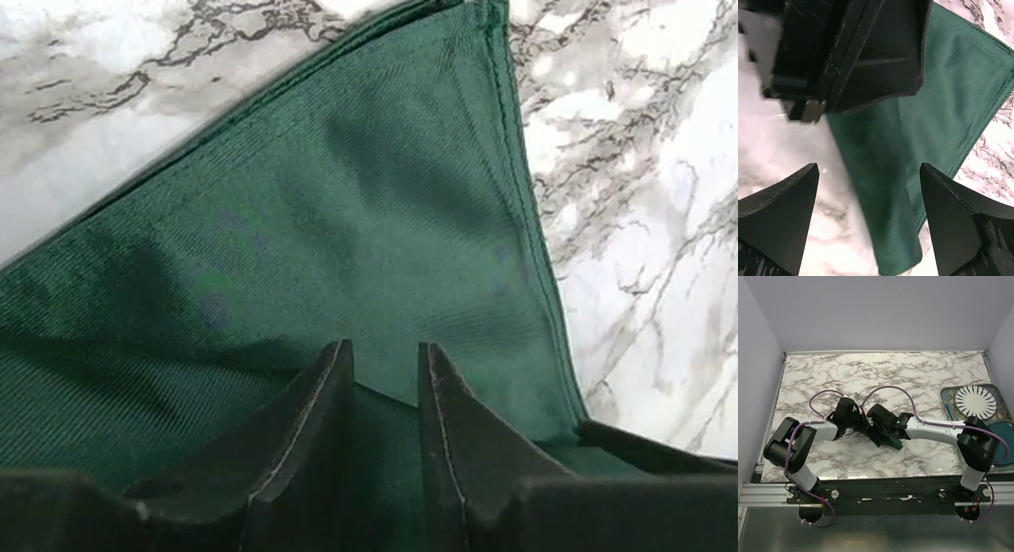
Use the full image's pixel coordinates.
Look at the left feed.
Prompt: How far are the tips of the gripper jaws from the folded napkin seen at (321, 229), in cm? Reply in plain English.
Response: 3.2 cm.

